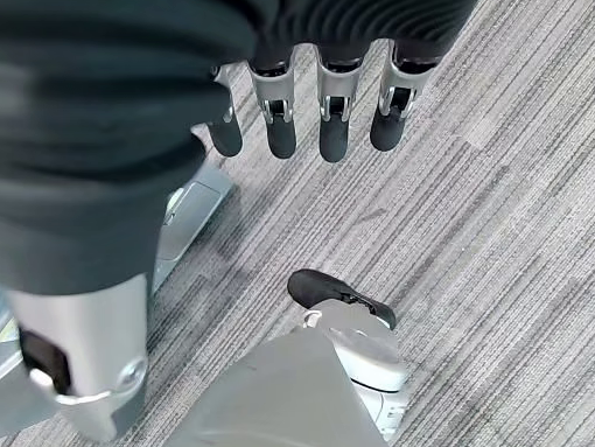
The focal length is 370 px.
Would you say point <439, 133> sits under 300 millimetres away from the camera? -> no
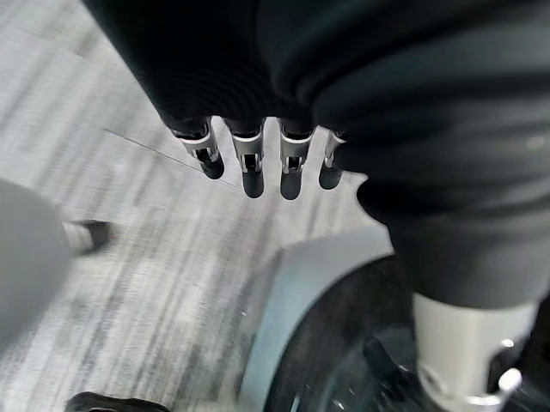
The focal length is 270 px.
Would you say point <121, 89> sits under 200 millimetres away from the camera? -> no
